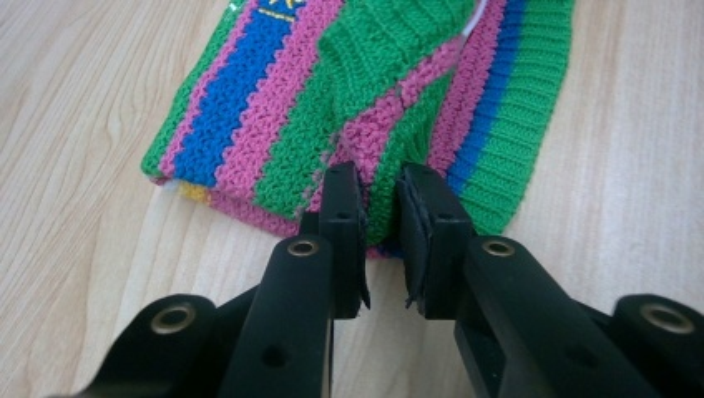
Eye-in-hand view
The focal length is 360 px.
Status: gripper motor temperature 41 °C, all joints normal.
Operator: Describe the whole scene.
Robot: A black two-fingered gripper reaches in from the bottom of the view and pinches the edge of a knitted item with green, pink and blue stripes. The knit lies bunched on a pale wood-grain surface, with small touches of yellow visible.
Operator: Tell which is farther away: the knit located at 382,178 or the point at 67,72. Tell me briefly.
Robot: I'd go with the point at 67,72.
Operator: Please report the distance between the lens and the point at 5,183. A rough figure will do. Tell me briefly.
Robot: It's 17 cm away.
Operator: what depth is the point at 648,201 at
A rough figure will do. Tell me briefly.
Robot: The depth is 10 cm.
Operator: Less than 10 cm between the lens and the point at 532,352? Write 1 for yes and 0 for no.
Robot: 1
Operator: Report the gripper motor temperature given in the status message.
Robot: 41 °C
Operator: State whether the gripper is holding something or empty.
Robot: Holding something
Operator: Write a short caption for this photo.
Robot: Robot gripper pinching a striped knit
